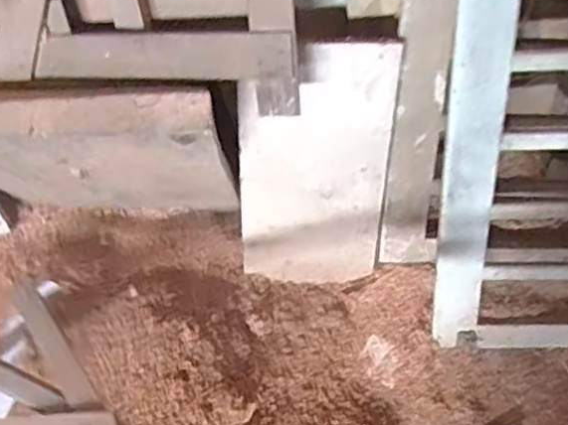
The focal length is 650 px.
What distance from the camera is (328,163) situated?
93.3 centimetres

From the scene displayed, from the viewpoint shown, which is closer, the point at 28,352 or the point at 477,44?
the point at 477,44

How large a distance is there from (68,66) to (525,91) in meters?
0.69

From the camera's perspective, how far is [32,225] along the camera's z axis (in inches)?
43.00

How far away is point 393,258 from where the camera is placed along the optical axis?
1059mm

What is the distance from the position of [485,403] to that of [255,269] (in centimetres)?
43.3

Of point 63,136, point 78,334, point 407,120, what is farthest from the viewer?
point 78,334

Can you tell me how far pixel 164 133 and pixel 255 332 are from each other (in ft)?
1.28

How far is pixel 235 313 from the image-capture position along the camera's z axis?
3.366 ft

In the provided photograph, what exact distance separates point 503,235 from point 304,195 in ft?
1.22

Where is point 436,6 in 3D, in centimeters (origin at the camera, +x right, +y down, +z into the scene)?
(19.5, -26.4, 81.5)

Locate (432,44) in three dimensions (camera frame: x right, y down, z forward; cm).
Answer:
(19.7, -22.3, 84.4)

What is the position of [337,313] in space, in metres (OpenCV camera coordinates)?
(0.091, 0.167, 1.072)

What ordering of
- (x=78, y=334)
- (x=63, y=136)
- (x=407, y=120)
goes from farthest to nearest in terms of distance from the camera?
1. (x=78, y=334)
2. (x=407, y=120)
3. (x=63, y=136)

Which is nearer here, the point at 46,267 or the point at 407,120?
the point at 407,120

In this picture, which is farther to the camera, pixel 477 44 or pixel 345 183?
pixel 345 183

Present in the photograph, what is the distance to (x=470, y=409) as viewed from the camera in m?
1.03

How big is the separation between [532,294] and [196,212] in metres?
0.58

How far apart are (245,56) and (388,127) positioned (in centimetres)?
25.4

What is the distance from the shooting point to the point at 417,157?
3.109ft

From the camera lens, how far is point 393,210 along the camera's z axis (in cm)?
100.0

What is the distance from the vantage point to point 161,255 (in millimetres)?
1083

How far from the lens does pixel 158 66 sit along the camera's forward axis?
77.6cm
